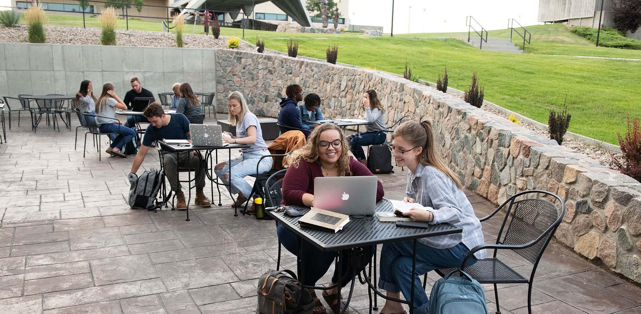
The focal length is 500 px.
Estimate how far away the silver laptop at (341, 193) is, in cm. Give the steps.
Endpoints: (313, 196), (377, 195)
Real size ≈ 37.1 cm
Size in pixels = √((377 - 313)² + (196 - 195)²) = 64 px
Depth = focal length · real size / size in pixels = 500 · 37.1 / 64 = 289.8 cm
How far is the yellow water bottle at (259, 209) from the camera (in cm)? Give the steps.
Endpoints: (258, 197), (260, 219)
Real size ≈ 23.7 cm
Size in pixels = √((260 - 258)² + (219 - 197)²) = 22 px
Depth = focal length · real size / size in pixels = 500 · 23.7 / 22 = 538.6 cm
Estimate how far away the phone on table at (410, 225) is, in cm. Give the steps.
Endpoints: (395, 223), (428, 225)
Real size ≈ 18.6 cm
Size in pixels = √((428 - 395)² + (225 - 223)²) = 33 px
Depth = focal length · real size / size in pixels = 500 · 18.6 / 33 = 281.8 cm
